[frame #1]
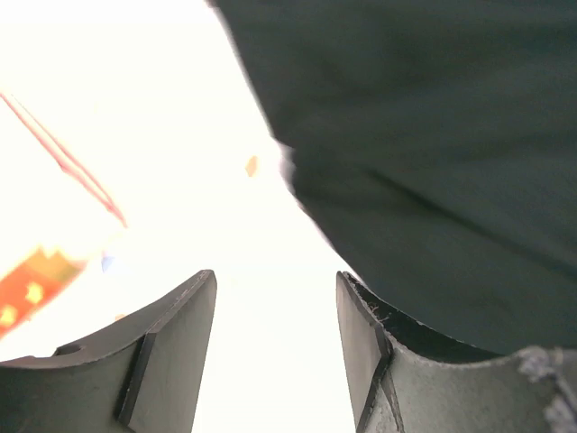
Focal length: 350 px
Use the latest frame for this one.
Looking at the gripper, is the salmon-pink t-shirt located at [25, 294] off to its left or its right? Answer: Left
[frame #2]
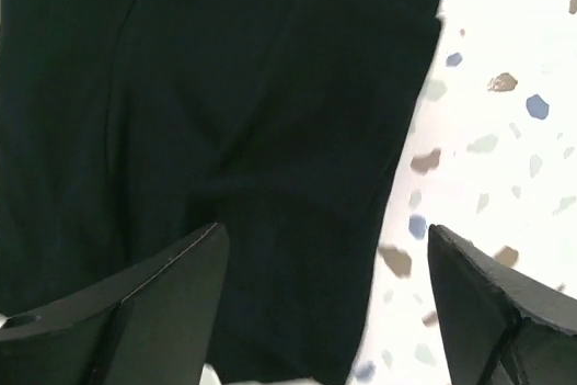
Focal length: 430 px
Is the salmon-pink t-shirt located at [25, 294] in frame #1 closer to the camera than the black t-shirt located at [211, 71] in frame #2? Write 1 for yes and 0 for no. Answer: 1
